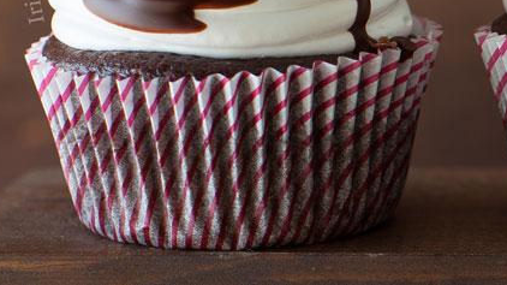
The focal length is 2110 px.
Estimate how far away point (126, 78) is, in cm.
36.4
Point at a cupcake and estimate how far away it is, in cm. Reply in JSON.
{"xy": [233, 3], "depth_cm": 36.4}
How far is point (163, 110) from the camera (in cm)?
36.6
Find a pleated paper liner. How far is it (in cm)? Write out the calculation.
Pixel: (239, 149)
Opposite edges: (59, 156), (412, 138)
Apparent span = √((412 − 59)² + (156 − 138)²) = 353 px
True span ≈ 6.2 cm
Distance = focal length × true span / apparent span = 2110 × 6.2 / 353 = 37.1 cm
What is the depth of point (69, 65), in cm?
37.1
